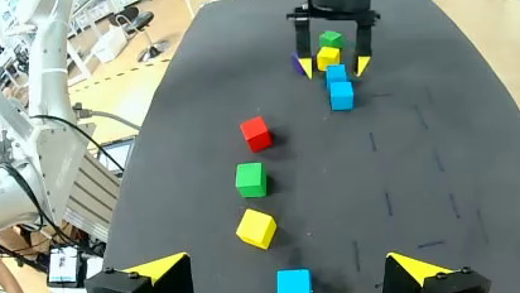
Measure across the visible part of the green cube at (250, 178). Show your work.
Physical size: about 4.0 cm
Edges: (250, 163), (250, 197)
Size in pixels = 197 - 163 = 34 px
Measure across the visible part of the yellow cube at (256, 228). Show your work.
Physical size: about 3.4 cm
Edges: (250, 244), (263, 214)
Size in pixels = sqrt((263 - 250)^2 + (244 - 214)^2) = 33 px
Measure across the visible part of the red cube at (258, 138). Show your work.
Physical size: about 4.2 cm
Edges: (249, 120), (263, 148)
Size in pixels = sqrt((263 - 249)^2 + (148 - 120)^2) = 31 px
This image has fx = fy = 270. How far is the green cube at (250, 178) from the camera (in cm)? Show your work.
Depth = focal length * physical size / size in pixels = 270 * 4.0 / 34 = 31.8 cm
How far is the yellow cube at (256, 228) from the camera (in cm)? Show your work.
Depth = focal length * physical size / size in pixels = 270 * 3.4 / 33 = 27.8 cm
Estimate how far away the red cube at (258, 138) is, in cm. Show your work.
Depth = focal length * physical size / size in pixels = 270 * 4.2 / 31 = 36.6 cm
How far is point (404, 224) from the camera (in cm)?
27.8
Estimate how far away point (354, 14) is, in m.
0.319
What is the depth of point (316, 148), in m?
0.348
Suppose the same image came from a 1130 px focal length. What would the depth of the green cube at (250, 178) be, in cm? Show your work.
Depth = focal length * physical size / size in pixels = 1130 * 4.0 / 34 = 132.9 cm
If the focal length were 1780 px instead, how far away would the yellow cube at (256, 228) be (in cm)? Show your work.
Depth = focal length * physical size / size in pixels = 1780 * 3.4 / 33 = 183.4 cm
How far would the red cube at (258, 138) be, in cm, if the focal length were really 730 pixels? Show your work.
Depth = focal length * physical size / size in pixels = 730 * 4.2 / 31 = 98.9 cm
